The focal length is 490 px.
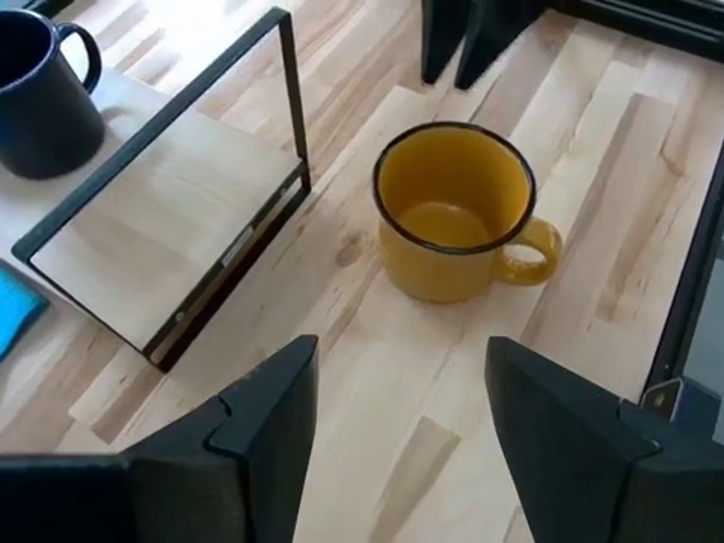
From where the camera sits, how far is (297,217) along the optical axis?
17.04 inches

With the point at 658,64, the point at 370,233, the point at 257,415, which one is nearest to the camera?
the point at 257,415

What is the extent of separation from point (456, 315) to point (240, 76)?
1.131ft

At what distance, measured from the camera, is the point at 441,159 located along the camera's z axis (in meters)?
0.369

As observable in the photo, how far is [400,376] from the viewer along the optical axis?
0.367 m

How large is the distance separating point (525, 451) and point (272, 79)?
0.508m

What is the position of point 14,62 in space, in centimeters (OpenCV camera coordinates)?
(-27.6, -16.6, 38.8)

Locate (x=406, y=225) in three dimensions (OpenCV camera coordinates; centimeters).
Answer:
(3.7, -3.8, 40.2)

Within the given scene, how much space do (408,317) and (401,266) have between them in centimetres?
5.4

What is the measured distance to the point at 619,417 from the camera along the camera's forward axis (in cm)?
6.7

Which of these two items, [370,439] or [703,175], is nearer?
[370,439]

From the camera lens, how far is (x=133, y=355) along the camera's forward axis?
37.7 centimetres

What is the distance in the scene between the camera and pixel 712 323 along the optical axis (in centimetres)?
122.4

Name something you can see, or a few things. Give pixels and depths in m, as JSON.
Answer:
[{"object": "amber mug", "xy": [454, 211], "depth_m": 0.406}]

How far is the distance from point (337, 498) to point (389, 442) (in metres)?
0.052

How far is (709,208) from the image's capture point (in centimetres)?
42.9

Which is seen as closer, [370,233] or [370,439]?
[370,439]

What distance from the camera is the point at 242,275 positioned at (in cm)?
40.4
